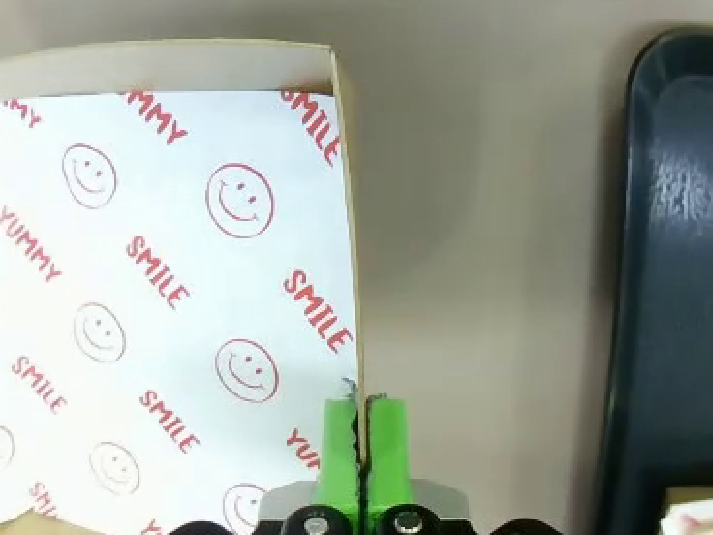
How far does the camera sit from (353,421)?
0.480 feet

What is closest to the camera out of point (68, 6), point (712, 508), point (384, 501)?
point (384, 501)

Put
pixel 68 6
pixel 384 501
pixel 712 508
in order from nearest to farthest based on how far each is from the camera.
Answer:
pixel 384 501
pixel 712 508
pixel 68 6

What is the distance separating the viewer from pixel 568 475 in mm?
353

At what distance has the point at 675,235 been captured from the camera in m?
0.308

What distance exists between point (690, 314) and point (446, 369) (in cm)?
12.5

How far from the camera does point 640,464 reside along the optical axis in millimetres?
338

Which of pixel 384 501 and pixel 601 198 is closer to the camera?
pixel 384 501

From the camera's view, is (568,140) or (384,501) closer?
(384,501)

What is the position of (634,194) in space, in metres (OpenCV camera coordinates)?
(0.125, -0.032, 0.298)

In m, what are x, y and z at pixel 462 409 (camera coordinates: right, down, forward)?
(0.054, 0.073, 0.352)

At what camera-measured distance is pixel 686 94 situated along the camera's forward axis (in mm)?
292

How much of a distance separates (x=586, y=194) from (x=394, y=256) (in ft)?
0.315

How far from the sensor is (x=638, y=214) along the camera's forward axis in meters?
0.305

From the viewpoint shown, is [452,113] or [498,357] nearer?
[452,113]

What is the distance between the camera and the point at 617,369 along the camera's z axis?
320 mm

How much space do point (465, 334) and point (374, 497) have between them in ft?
0.737

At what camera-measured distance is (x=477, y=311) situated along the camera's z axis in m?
0.337

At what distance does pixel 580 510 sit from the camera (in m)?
0.357

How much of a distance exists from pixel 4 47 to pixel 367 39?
0.200 meters

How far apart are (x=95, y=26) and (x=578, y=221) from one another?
259mm

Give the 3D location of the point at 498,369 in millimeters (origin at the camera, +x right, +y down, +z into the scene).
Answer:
(71, 51, 343)

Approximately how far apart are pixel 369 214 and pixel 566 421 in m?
0.147
